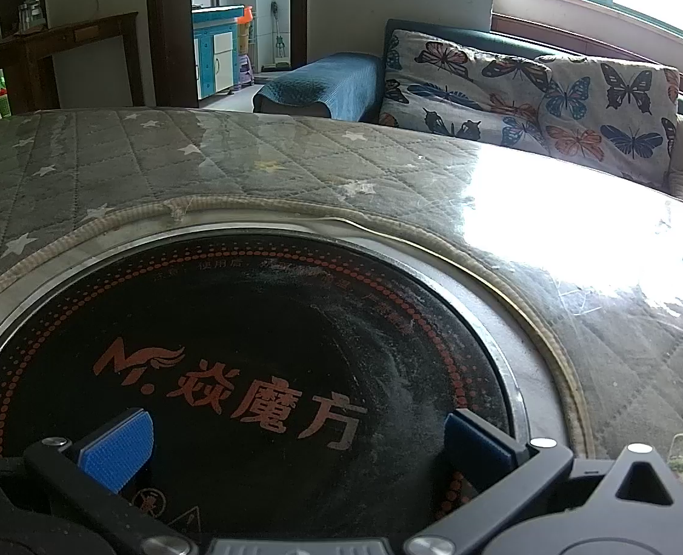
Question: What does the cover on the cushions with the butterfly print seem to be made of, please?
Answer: The cushion covers seem to be made of fabric.

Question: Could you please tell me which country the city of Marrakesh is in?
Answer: Morocco

Question: How much further from the lens than the spot at pixel (308,59) is the spot at pixel (242,78)? (in m) Reply in plain English.
Answer: 1.599 metres, approximately.

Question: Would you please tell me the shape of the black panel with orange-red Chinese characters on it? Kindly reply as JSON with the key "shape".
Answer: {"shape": "round"}

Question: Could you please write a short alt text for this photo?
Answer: A gripper reaches over a table with a built-in cooking plate, with a blue sofa and patterned cushions in the background.

Question: Estimate depth: the round black cooktop at (237,367). (in m) Reply in plain English.
Answer: Close to 0.177 metres.

